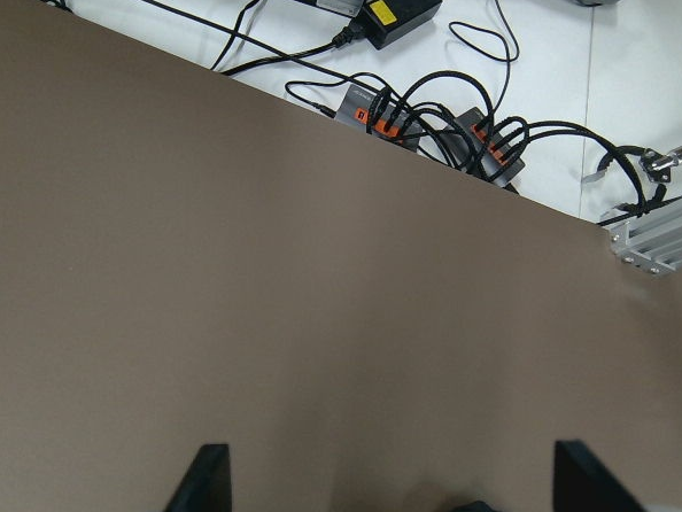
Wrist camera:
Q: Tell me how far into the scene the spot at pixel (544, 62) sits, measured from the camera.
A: ~74.1 centimeters
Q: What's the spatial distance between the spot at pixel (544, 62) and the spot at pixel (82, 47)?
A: ~58.7 centimeters
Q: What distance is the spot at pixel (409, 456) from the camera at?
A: ~42.0 centimeters
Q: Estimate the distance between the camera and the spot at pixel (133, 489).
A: ~35.3 centimeters
